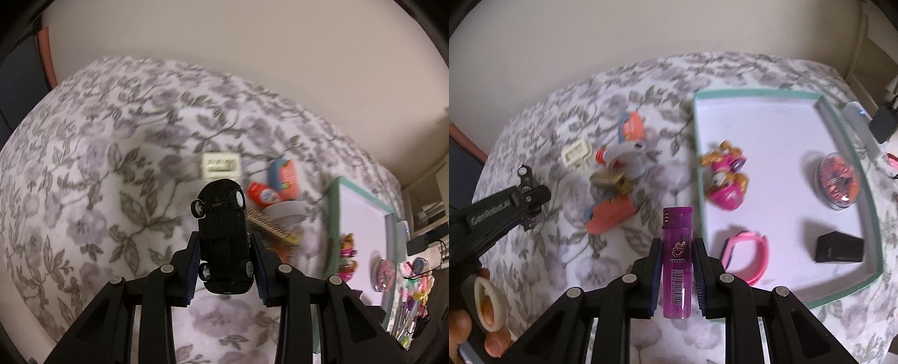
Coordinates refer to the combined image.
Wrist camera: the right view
[INFO] d(the grey floral bedspread at (x=558, y=254), the tan comb at (x=609, y=180)): 14.4 cm
[INFO] depth order pixel (x=791, y=146) vs the purple translucent lighter at (x=677, y=260) - farther: pixel (x=791, y=146)
[INFO] Euclidean distance the purple translucent lighter at (x=677, y=260) to pixel (x=654, y=255): 2.1 cm
[INFO] the tan comb at (x=609, y=180) depth from viewpoint: 19.8 cm
